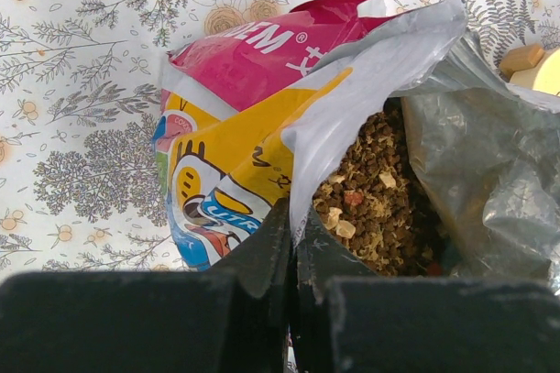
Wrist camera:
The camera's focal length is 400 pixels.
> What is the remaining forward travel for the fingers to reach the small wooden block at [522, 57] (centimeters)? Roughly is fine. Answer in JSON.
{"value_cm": 27}
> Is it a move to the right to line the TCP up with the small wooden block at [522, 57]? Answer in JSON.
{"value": true}
